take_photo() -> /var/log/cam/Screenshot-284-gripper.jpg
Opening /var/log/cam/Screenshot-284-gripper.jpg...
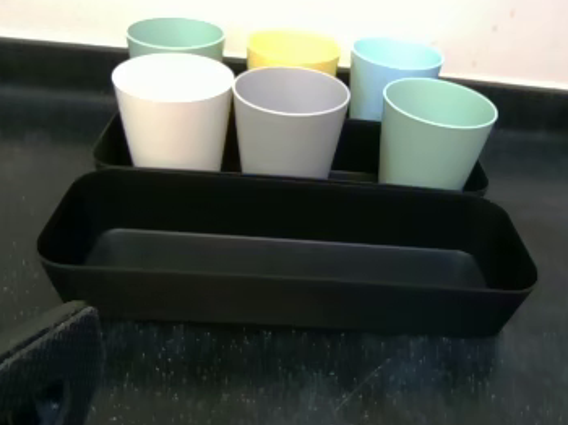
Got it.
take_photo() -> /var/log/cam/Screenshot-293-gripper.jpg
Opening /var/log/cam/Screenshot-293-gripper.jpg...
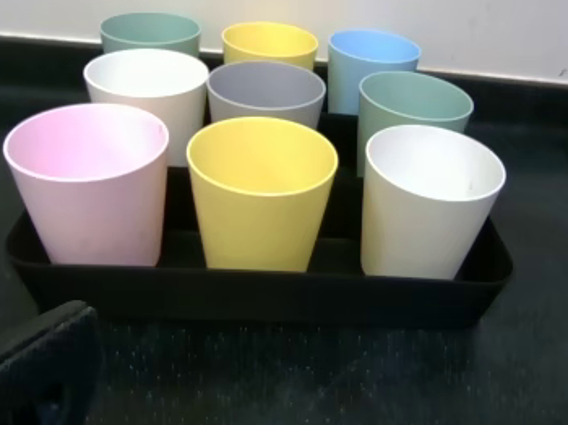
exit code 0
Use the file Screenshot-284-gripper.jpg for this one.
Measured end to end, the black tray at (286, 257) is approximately 26.2 cm.
